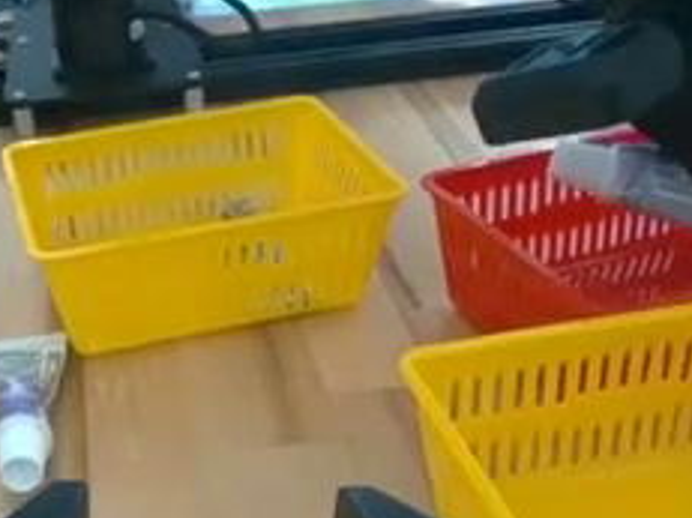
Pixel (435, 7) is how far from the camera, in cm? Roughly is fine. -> 74 cm
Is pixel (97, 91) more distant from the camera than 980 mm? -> no
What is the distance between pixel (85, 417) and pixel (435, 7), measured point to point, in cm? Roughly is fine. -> 48 cm
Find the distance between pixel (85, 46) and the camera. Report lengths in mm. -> 601 mm
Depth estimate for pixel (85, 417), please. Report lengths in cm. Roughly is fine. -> 36 cm
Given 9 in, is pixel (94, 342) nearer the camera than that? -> no
